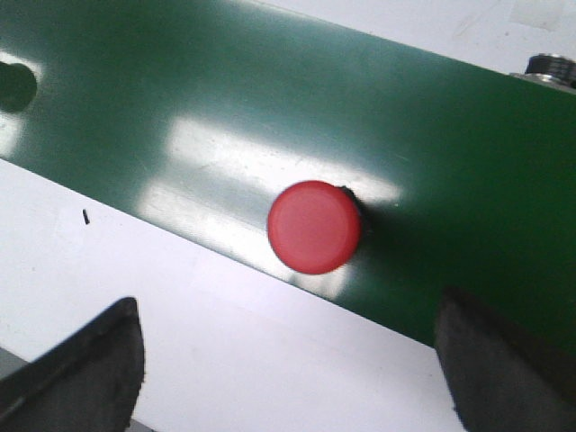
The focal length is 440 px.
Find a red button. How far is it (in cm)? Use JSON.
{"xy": [312, 218], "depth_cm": 15.5}
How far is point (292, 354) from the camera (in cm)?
32.5
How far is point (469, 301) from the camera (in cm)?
10.4
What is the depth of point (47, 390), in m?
0.074
